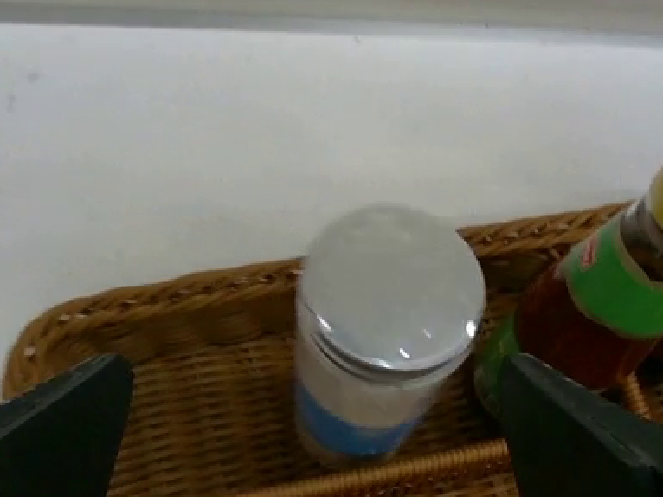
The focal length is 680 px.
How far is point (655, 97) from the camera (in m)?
0.460
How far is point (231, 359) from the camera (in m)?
0.352
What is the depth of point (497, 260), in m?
0.339
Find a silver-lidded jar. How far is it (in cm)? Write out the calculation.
Location: (388, 324)
Endpoints: (296, 333), (476, 333)
Size in pixels = 476 − 296 = 180 px
Physical size ≈ 5.6 cm
Depth = focal length × physical size ÷ size in pixels = 680 × 5.6 ÷ 180 = 21.2 cm
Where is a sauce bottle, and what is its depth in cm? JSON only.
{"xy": [639, 277], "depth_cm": 21.1}
